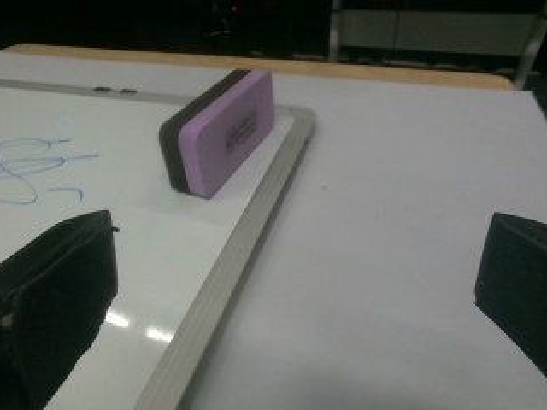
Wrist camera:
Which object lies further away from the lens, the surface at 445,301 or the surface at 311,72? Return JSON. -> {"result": "surface at 311,72"}
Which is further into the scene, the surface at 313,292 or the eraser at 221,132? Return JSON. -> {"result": "eraser at 221,132"}
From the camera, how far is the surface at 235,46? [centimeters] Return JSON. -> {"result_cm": 203.6}
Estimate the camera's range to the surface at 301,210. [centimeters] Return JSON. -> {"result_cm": 24.5}
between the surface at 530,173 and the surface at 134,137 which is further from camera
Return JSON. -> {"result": "surface at 134,137"}
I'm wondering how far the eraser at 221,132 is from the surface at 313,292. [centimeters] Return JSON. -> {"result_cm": 11.5}
